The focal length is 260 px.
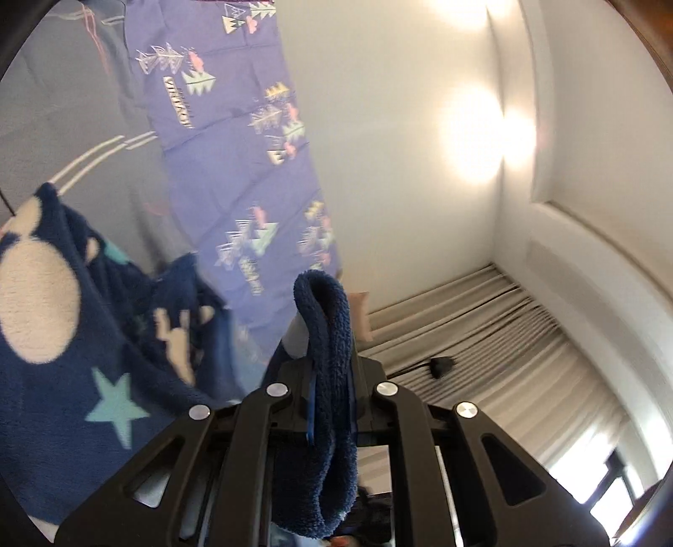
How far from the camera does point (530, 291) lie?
1643mm

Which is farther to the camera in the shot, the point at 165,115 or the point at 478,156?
the point at 478,156

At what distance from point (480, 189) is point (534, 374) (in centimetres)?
135.5

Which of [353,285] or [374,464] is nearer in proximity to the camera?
[374,464]

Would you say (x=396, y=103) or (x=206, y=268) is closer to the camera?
(x=206, y=268)

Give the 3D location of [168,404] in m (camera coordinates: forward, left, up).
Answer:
(0.154, 0.130, -0.102)

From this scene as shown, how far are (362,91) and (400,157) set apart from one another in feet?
1.45

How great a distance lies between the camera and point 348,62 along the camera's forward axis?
0.94 m

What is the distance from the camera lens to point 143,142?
294mm

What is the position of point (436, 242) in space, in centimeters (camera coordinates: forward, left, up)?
(175.6, -73.8, 22.8)

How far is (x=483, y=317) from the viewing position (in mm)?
1662

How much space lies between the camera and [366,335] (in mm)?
1680

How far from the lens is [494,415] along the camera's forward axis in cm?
113.7

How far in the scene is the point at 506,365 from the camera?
4.394 feet

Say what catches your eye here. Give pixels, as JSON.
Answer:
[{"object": "navy fleece garment", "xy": [63, 320]}]

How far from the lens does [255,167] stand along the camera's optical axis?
82.1cm

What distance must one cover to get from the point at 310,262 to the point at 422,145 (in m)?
0.94

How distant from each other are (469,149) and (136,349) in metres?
1.86
